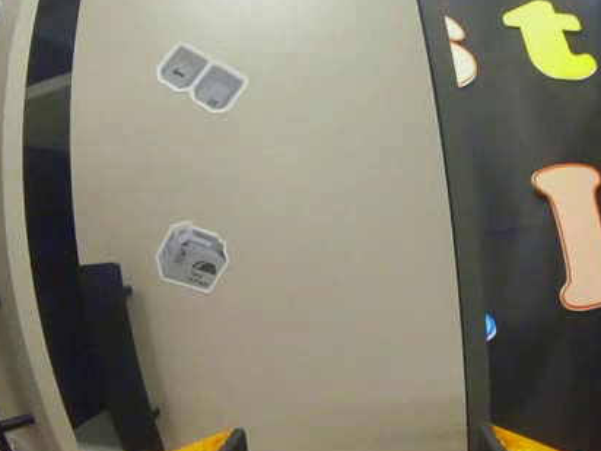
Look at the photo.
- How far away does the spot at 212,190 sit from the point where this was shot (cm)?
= 27
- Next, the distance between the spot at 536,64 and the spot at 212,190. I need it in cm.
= 91
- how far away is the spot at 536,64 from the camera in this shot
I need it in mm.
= 880
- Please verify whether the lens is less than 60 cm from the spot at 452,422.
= yes
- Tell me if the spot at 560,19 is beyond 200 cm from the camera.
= no
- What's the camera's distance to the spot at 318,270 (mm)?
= 273
